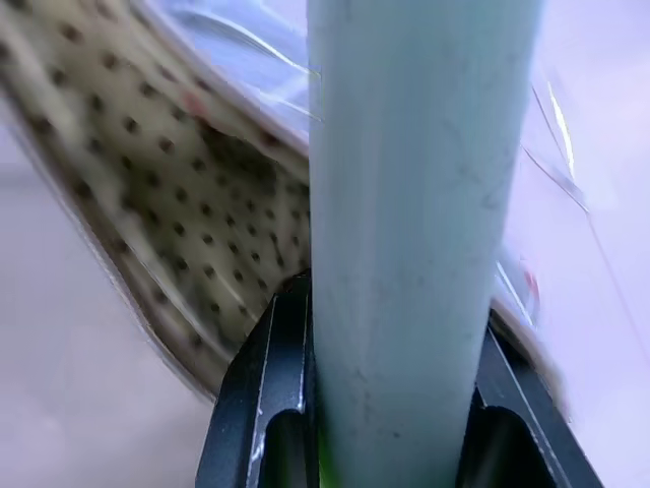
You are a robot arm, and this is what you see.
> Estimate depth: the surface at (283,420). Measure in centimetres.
5.7 cm.
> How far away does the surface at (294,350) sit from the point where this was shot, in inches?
Around 2.6 in.
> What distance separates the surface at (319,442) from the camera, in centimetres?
The surface at (319,442) sits about 6.4 cm away.
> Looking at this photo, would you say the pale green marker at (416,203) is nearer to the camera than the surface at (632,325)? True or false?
True
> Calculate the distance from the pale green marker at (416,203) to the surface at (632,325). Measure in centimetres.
Roughly 25.1 cm in a straight line.
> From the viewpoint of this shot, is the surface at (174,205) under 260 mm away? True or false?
True
